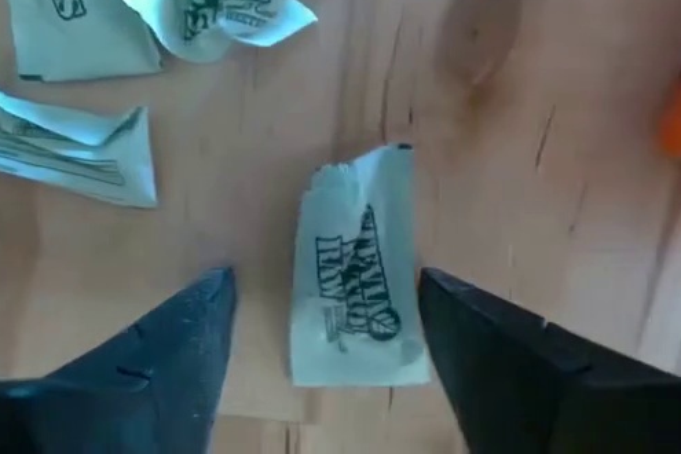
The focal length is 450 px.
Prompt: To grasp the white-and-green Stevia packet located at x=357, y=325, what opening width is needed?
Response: about 1.1 inches

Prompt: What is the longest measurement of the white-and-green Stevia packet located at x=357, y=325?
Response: about 2.2 inches

